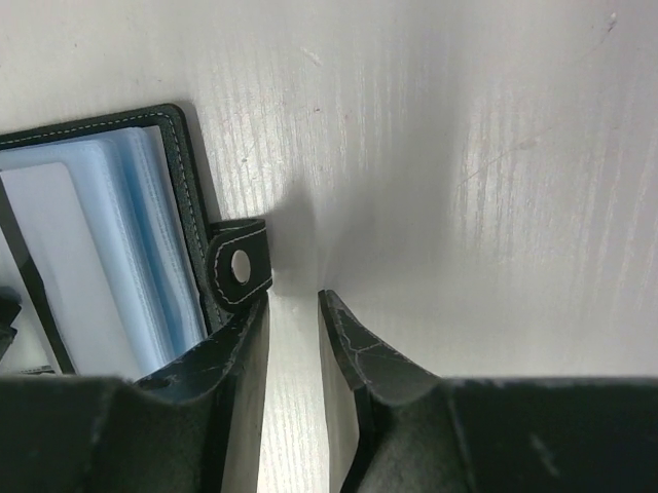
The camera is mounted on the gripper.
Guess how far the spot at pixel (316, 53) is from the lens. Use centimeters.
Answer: The spot at pixel (316, 53) sits about 12.7 cm away.
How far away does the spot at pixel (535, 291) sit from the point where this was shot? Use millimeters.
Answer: Looks like 142 mm.
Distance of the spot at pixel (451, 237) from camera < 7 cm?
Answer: no
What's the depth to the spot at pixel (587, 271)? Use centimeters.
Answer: Somewhere near 13.7 cm.
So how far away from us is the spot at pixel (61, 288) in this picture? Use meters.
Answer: Its depth is about 0.159 m.
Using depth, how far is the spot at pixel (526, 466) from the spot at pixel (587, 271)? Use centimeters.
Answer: Around 12.4 cm.
